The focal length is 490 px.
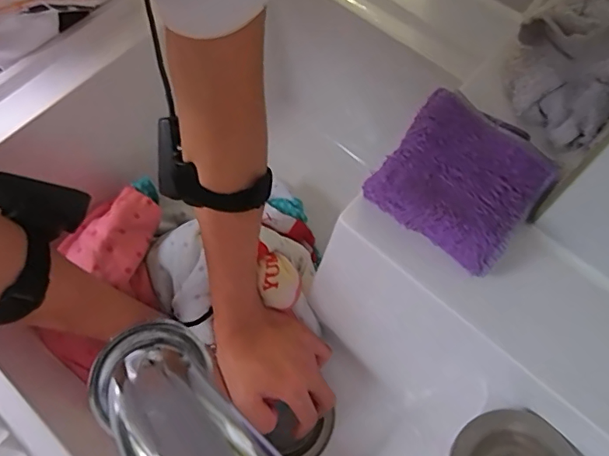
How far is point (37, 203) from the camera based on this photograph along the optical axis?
39.1cm

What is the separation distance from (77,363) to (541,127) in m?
0.45

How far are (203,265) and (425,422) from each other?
0.26 m

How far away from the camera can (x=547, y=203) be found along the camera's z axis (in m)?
0.31

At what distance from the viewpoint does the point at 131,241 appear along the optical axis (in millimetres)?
488

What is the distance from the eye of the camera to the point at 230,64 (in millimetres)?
296

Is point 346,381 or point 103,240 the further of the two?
point 346,381

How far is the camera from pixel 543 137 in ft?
1.15

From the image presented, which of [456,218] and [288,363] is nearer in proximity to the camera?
[456,218]

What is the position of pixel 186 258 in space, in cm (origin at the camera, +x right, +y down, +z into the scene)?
(-11.5, 2.9, 48.7)

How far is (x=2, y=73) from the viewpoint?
46.6cm

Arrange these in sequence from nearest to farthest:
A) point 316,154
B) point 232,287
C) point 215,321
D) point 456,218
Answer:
1. point 456,218
2. point 232,287
3. point 215,321
4. point 316,154

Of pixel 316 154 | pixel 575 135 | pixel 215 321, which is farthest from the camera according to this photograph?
pixel 316 154

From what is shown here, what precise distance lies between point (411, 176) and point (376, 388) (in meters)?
0.29

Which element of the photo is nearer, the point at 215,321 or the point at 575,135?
the point at 575,135

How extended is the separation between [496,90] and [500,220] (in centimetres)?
18.2

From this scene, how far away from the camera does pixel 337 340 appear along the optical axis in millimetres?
546

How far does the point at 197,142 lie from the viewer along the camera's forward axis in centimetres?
34.9

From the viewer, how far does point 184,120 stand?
1.153ft

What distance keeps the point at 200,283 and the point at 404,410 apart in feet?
0.78

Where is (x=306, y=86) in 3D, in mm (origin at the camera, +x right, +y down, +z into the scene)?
(4, -192, 656)

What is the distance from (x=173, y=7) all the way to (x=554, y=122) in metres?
0.27

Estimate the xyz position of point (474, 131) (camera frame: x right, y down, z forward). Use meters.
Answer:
(0.116, -0.066, 0.330)
